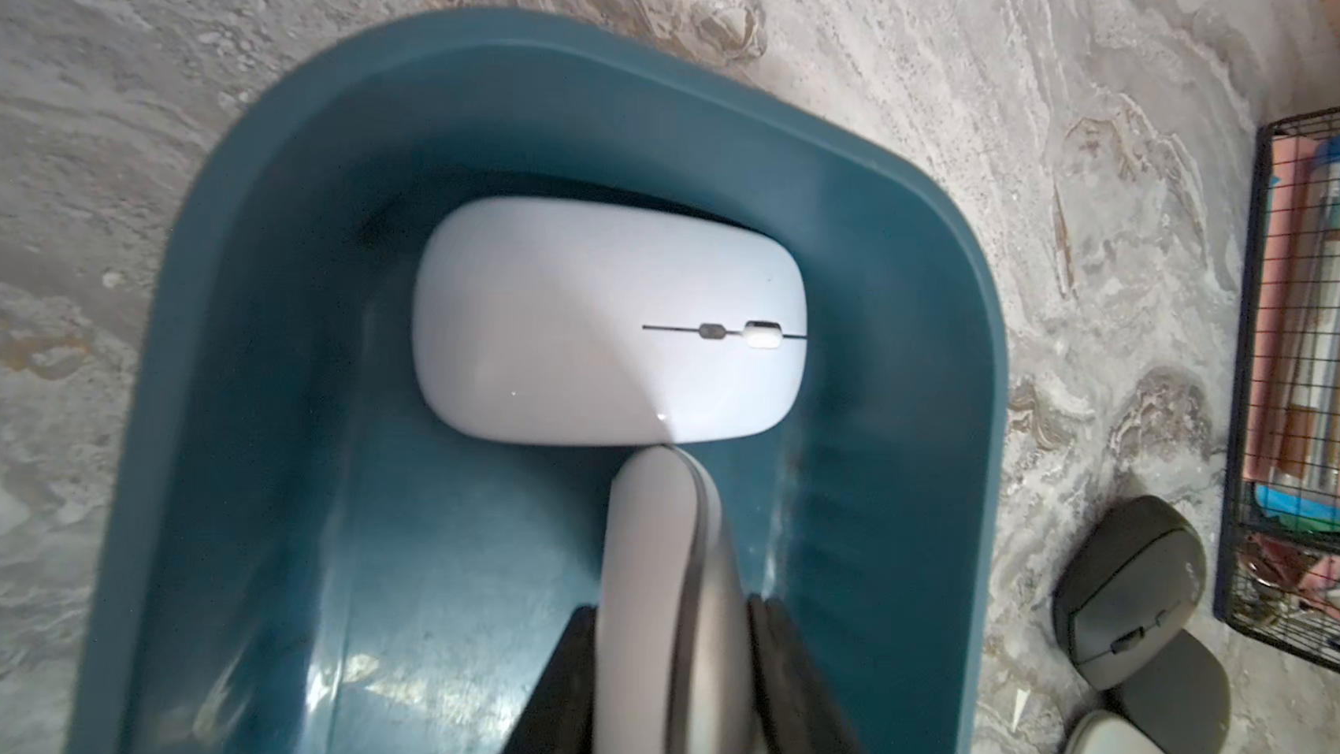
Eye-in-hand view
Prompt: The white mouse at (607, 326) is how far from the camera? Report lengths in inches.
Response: 5.2 inches

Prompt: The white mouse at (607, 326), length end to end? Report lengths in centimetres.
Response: 10.4 centimetres

